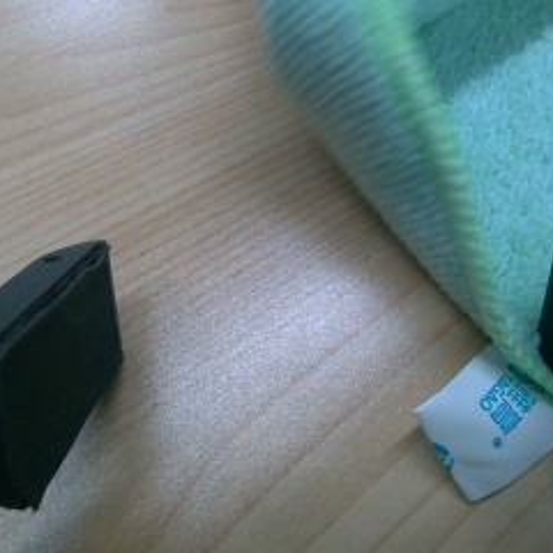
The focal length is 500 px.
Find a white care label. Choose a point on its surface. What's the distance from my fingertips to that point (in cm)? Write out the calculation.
Where the fingertips would meet: at (319, 255), depth ≈ 10.8 cm
White care label: at (491, 420), depth ≈ 9.2 cm
Forward = object depth − fingertip depth = 9.2 − 10.8 = -1.6 cm
Right of the fingertips ≈ 3.1 cm
Down from the fingertips ≈ 3.1 cm
Straight-line distance = √(forward² + right² + down²) = √((-1.6)² + 3.1² + 3.1²) = 4.7 cm
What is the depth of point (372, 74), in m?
0.083
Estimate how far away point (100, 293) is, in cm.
8.3
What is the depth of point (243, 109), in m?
0.126
